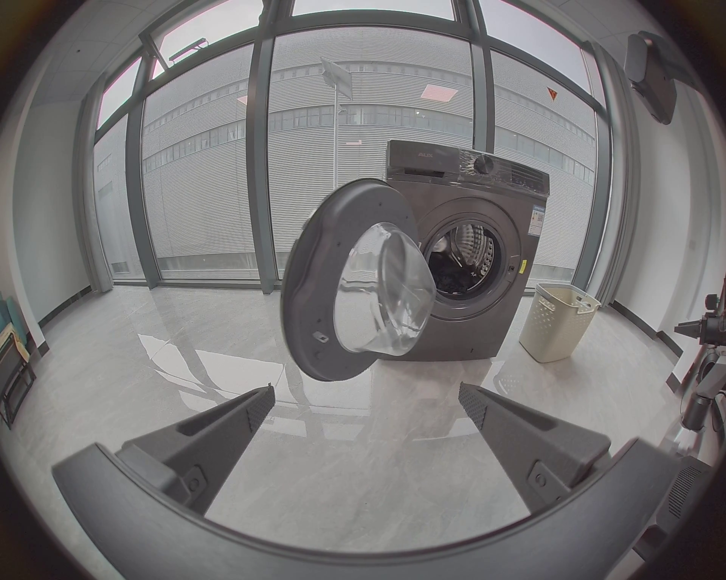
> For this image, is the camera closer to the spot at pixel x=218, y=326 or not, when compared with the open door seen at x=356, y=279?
no
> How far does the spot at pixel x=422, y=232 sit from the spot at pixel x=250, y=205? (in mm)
Roughly 1123 millimeters in a straight line.
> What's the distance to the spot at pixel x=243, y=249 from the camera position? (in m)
It's about 1.387 meters away.
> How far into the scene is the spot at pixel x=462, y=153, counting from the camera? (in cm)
Close to 46.9 centimeters.
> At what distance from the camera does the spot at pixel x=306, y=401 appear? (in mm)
643 millimeters or so.
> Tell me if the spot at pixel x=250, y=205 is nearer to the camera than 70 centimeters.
no
